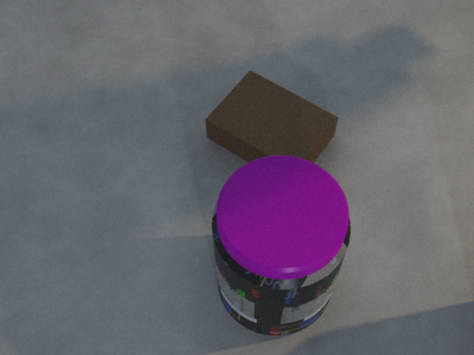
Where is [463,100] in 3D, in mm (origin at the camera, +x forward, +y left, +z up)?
(574, -211, 72)

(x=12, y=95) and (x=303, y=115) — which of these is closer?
(x=303, y=115)

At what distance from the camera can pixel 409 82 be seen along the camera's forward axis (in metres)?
0.586

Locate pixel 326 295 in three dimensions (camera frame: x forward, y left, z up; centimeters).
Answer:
(42.3, -6.1, -8.1)

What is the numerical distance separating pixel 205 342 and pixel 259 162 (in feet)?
0.497

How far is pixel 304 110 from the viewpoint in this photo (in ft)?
1.750

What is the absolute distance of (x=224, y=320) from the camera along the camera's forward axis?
468 mm

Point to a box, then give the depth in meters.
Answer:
(269,122), 0.527 meters

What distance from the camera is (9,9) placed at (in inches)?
25.26

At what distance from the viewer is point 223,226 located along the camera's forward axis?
374mm

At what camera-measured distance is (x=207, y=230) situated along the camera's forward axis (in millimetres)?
508

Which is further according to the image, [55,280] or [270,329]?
[55,280]

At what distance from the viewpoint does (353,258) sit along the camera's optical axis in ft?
1.619

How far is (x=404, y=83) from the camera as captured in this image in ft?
1.921

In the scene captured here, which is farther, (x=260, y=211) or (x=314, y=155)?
(x=314, y=155)

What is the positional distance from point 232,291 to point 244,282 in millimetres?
33

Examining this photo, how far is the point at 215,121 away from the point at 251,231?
0.584 ft

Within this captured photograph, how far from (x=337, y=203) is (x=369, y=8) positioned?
329mm
